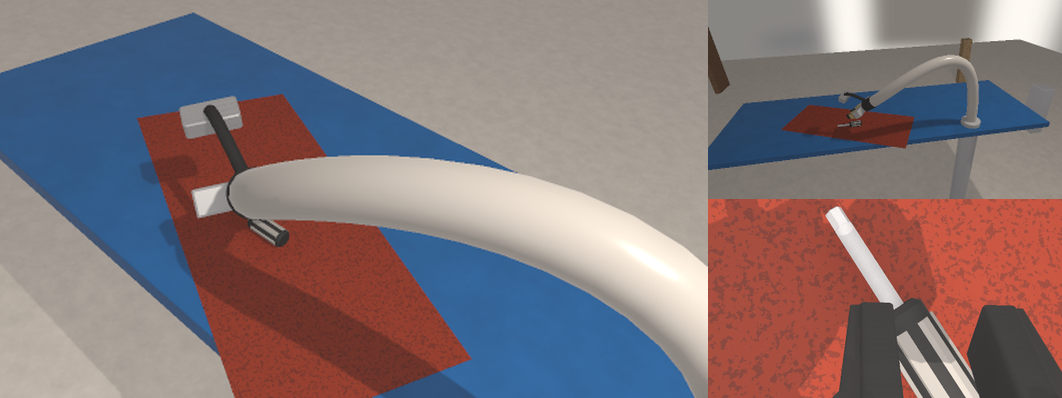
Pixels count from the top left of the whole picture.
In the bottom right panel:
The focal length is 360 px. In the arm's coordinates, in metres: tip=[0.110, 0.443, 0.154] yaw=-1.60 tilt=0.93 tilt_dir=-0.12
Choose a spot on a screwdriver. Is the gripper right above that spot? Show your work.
Screwdriver: pixel (920, 343)
Spot straight below the gripper: (886, 337)
Gap right in the picture ≈ 0.013 m
Gap up in the picture ≈ -0.004 m
Picture right, in the arm's axes = (cos(yaw), sin(yaw)) = (cos(-1.60), sin(-1.60)) = (-0.029, -1.000)
Picture up, in the arm's axes = (-sin(yaw), cos(yaw)) = (1.000, -0.029)
Move = gap right · picture right + gap up · picture up = 0.013 · (-0.029, -1.000) + (-0.004) · (1.000, -0.029) = (-0.004, -0.013) m
New position = tip + move = (0.110, 0.443) + (-0.004, -0.013) = (0.106, 0.430) m
Length of the move = √((-0.004)² + (-0.013)²) = 0.014 m
Lined up (within 0.02 m)? 0.014 < 0.02, so yes
